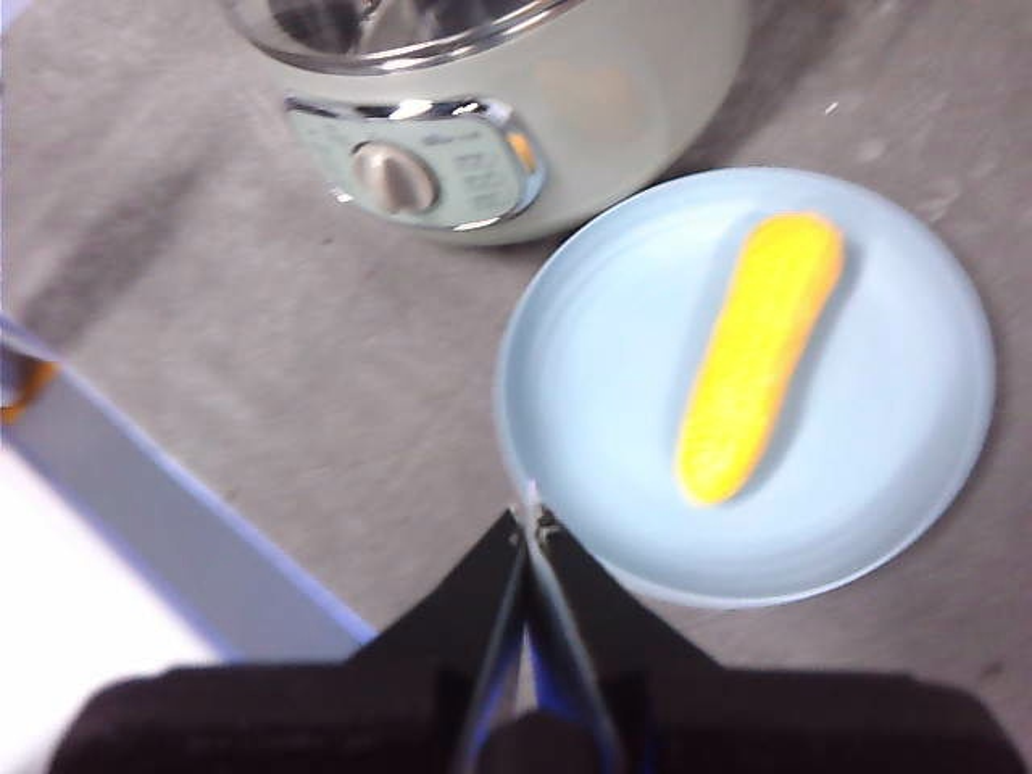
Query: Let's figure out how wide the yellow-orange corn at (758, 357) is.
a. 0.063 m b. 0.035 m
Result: b
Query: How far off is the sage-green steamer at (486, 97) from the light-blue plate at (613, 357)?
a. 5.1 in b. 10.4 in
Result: a
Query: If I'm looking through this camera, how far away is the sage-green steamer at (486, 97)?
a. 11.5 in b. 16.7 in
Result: a
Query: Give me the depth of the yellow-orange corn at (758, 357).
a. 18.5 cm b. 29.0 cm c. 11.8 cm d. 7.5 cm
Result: b
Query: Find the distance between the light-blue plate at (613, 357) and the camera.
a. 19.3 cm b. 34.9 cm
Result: b
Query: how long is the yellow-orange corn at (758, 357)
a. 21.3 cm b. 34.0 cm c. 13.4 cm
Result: c
